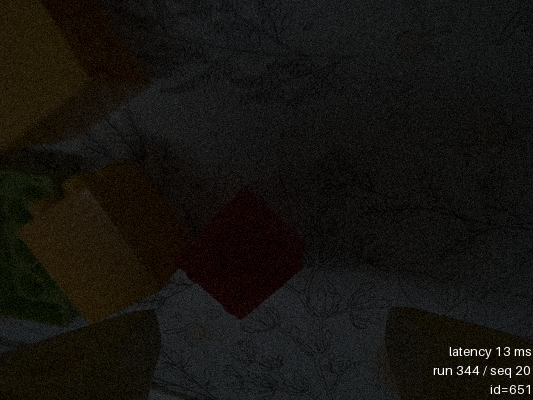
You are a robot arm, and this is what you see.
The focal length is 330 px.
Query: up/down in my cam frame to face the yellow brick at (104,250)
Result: up
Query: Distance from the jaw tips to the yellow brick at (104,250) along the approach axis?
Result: 16 millimetres
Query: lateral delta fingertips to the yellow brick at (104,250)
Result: 52 millimetres left
